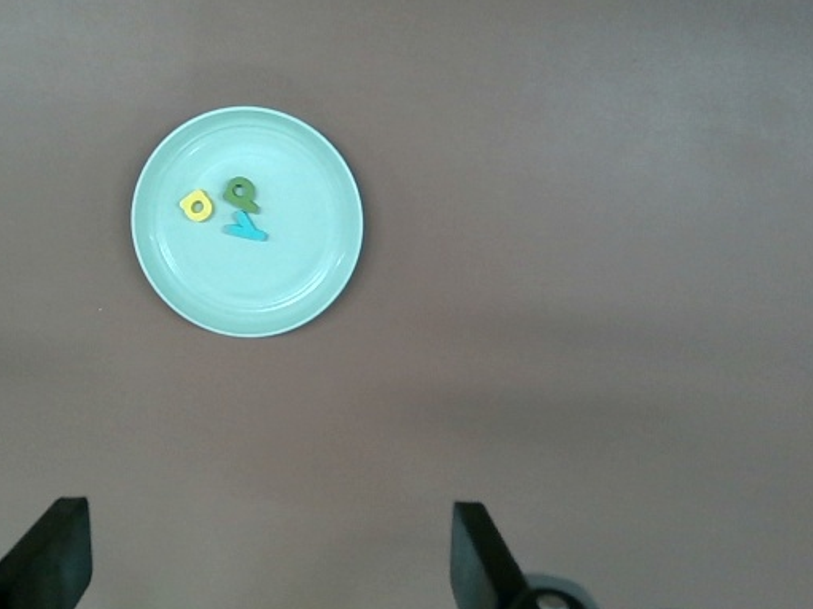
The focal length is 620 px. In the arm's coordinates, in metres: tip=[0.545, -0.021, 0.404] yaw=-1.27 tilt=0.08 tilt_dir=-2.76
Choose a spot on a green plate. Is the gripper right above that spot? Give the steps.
Green plate: at (282, 293)
Where the gripper would land: (297, 269)
Gap right in the picture: about -0.014 m
Gap up in the picture: about -0.022 m
Picture right, in the arm's axes = (cos(yaw), sin(yaw)) = (cos(-1.27), sin(-1.27)) = (0.296, -0.955)
Picture up, in the arm's axes = (-sin(yaw), cos(yaw)) = (0.955, 0.296)
Move = gap right * picture right + gap up * picture up = -0.014 * (0.296, -0.955) + (-0.022) * (0.955, 0.296) = (-0.025, 0.007) m
New position = tip + move = (0.545, -0.021) + (-0.025, 0.007) = (0.520, -0.014) m
Distance to move = sqrt((-0.025)^2 + 0.007^2) = 0.026 m
Lined up (within 0.02 m)? 0.026 >= 0.02, so no
